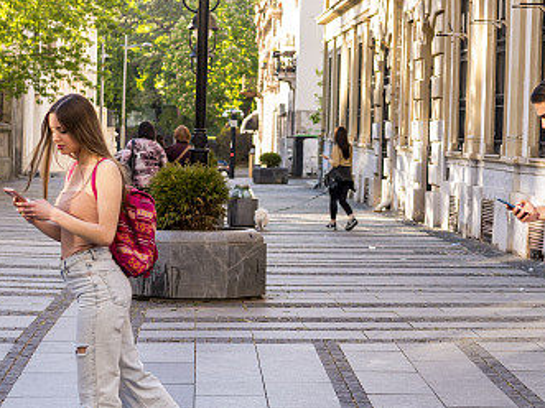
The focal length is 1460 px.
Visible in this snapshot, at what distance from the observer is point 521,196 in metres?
19.8

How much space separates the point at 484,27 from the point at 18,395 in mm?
16025

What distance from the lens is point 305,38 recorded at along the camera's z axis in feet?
202

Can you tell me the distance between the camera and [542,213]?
7.00 metres

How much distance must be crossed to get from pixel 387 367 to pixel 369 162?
27.4 metres

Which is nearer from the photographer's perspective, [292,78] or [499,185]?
[499,185]

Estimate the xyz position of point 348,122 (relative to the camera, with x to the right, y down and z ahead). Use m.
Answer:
(2.20, -2.37, 42.39)

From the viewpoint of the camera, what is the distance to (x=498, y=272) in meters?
17.3

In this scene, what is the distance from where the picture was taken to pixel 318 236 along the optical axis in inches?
925

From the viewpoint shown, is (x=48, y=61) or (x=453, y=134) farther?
(x=48, y=61)

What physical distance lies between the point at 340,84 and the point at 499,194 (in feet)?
80.2

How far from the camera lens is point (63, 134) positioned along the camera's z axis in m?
6.05

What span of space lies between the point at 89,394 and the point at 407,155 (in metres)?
24.8

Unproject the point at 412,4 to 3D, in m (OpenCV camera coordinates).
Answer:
(3.02, -4.32, 31.40)

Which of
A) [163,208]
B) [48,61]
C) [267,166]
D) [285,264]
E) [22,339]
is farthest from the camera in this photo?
[267,166]

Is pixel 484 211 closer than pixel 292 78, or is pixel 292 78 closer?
pixel 484 211

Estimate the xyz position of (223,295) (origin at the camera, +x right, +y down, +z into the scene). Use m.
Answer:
(-0.44, 0.81, 13.09)

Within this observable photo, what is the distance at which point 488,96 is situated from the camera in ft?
74.7

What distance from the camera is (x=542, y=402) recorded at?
861 centimetres

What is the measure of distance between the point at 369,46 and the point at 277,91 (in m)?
37.4

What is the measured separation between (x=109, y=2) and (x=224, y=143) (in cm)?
3953

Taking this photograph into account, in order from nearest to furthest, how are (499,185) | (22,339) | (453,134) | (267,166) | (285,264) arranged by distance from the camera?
1. (22,339)
2. (285,264)
3. (499,185)
4. (453,134)
5. (267,166)

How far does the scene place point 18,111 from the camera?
51.1m
